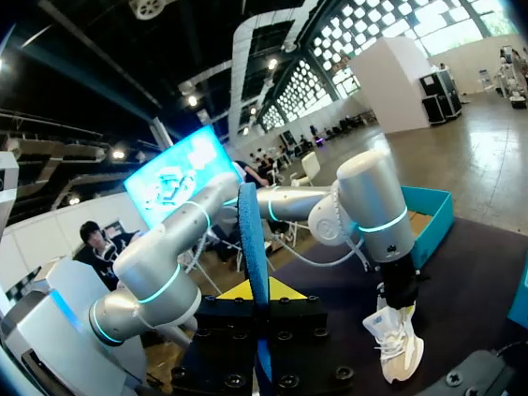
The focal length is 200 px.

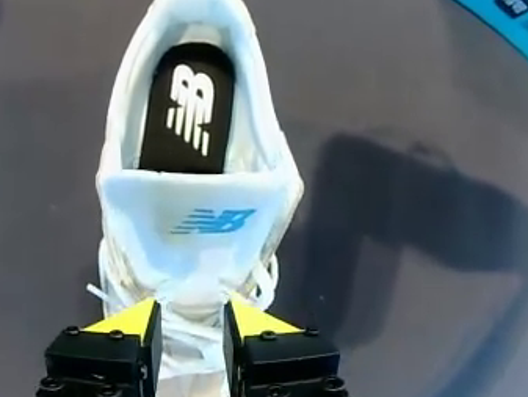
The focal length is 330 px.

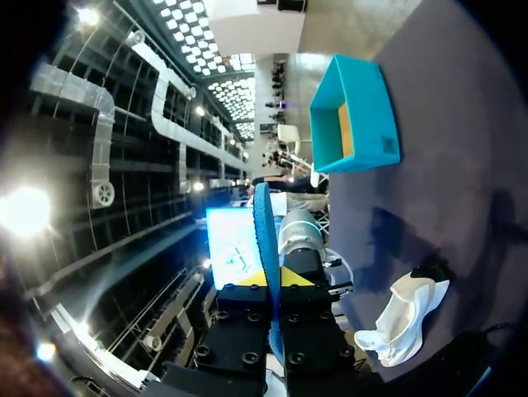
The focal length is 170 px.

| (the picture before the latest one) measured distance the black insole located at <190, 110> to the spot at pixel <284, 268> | 0.15 metres. |
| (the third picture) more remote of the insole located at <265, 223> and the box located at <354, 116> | The box. |
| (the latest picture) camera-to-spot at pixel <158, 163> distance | 4.24 metres. |
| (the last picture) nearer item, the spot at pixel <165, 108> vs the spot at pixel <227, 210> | The spot at pixel <227, 210>. |
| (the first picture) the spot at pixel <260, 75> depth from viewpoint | 6.33 metres. |
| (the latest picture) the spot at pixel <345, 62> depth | 0.31 metres. |
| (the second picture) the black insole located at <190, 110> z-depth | 0.20 metres. |
